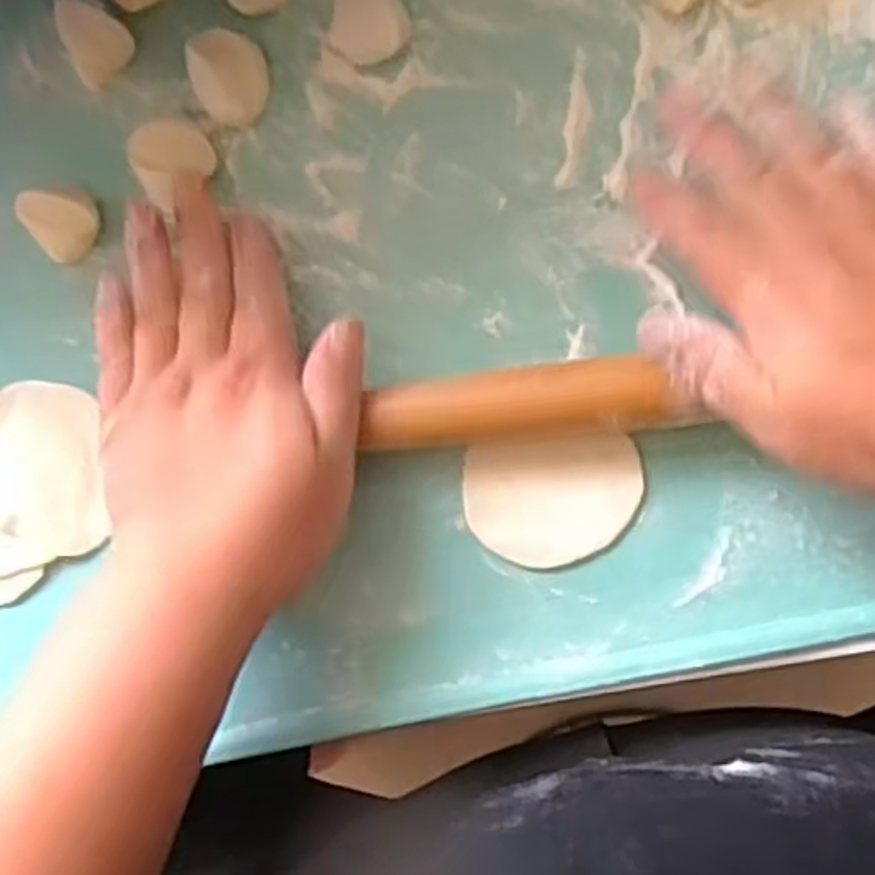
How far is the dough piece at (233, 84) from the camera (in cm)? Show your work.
Edges: (227, 29), (227, 128)
Physical size ≈ 3.6 cm
Apparent size = 128 - 29 = 99 px
Focal length ≈ 1030 px
Distance = focal length * physical size / apparent size = 1030 * 3.6 / 99 = 37.5 cm
